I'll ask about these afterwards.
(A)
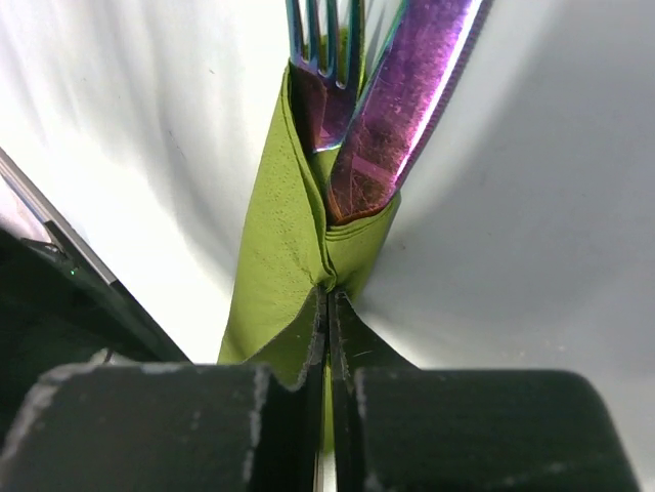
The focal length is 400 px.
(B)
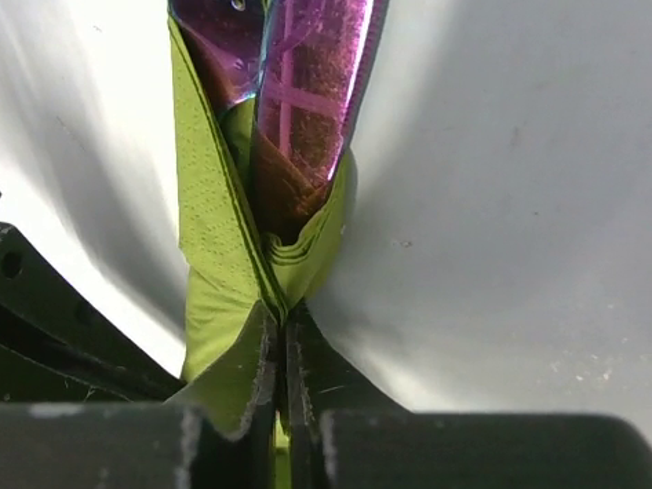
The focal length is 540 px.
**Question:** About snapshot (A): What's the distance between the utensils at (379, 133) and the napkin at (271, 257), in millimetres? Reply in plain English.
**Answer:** The actual distance between the utensils at (379, 133) and the napkin at (271, 257) is close to 75mm.

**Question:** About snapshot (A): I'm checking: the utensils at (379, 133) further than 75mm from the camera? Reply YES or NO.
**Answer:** YES

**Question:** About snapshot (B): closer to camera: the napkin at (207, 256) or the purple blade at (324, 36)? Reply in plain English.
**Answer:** Between the napkin at (207, 256) and the purple blade at (324, 36), the one closer to the camera is the purple blade.

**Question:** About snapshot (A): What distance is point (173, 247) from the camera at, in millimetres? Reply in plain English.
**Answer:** Seen from the camera, point (173, 247) lies at a depth of 259mm.

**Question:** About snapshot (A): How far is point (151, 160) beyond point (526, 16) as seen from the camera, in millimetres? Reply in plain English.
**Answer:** Subtracting the depth of point (526, 16) from that of point (151, 160) gives 144mm.

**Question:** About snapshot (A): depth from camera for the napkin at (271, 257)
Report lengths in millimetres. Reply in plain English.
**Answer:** The camera depth at the napkin at (271, 257) is 155mm.

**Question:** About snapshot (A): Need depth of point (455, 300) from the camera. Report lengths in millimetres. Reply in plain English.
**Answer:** The camera depth at point (455, 300) is 117mm.

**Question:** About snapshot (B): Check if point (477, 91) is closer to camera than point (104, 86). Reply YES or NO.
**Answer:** YES

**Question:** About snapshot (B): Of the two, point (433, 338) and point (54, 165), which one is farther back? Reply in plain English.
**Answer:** When point (433, 338) and point (54, 165) are compared by camera distance, the farther is point (54, 165).

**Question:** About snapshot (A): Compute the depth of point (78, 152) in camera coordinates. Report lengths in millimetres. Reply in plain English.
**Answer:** From the lens, point (78, 152) is about 301mm away.

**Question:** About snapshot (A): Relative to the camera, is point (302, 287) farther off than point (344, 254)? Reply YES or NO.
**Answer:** YES

